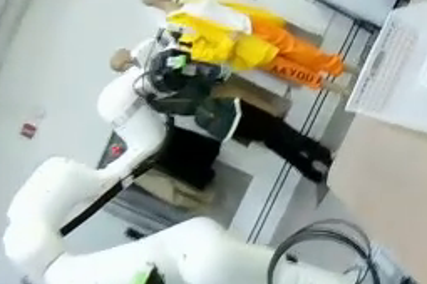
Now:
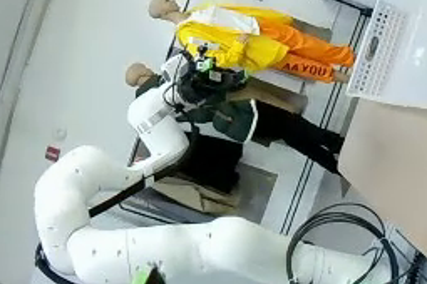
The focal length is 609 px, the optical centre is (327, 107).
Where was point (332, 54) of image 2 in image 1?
[321, 61]
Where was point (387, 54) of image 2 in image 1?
[392, 72]
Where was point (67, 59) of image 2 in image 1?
[54, 37]
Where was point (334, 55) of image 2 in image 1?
[323, 63]
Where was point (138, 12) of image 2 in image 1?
out of view
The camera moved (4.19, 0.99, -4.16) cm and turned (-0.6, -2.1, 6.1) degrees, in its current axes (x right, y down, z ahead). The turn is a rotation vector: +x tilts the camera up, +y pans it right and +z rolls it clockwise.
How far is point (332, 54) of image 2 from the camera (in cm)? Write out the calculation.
Same point in image 1: (321, 61)
Lens distortion: small
Without the rotation = (321, 61) rotated by (0.6, 2.1, -6.1) degrees = (338, 54)
Disparity in x = 338 - 332 = 6 px, too small to triangulate
Depth ≈ 394.2 cm
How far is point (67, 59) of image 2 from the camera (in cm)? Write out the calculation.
Same point in image 1: (54, 37)
Lens distortion: too large to triangulate
Depth ≈ 435.7 cm
